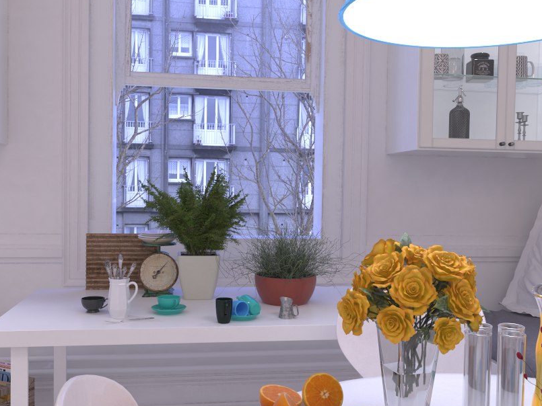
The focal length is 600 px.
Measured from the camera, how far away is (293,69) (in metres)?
3.06

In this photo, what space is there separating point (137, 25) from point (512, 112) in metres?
1.82

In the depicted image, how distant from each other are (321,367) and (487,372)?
203 cm

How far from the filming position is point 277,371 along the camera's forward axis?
2.94 m

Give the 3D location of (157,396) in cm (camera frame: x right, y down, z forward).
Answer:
(-54, 93, 283)

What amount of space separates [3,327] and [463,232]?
2.21 metres

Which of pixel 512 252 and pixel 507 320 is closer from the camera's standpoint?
pixel 507 320

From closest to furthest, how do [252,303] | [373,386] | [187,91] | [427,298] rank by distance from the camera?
[427,298]
[373,386]
[252,303]
[187,91]

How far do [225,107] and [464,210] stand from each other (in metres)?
3.60

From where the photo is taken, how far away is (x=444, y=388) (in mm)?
1291

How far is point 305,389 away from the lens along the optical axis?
1.06 meters

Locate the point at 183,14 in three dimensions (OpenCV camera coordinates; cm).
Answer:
(-43, -94, 297)

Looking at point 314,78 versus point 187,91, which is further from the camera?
point 187,91

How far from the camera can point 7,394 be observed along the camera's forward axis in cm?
238

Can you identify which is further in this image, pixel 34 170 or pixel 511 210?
pixel 511 210

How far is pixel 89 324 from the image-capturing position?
6.15 feet

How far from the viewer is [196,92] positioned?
6145mm

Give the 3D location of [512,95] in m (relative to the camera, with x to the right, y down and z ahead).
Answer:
(1.07, -0.48, 2.67)

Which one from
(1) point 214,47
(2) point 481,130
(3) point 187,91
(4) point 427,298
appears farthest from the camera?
(3) point 187,91

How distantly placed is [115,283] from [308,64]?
1637mm

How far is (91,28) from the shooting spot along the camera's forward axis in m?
2.79

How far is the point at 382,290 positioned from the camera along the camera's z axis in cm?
105

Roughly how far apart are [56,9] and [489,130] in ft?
6.66
